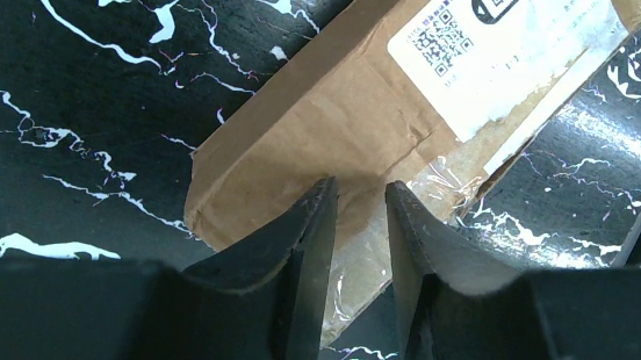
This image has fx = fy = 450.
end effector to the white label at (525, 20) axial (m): 0.05
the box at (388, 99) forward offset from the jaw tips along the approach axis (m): 0.02
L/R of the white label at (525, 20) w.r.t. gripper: right
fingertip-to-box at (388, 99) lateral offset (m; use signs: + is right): 0.01
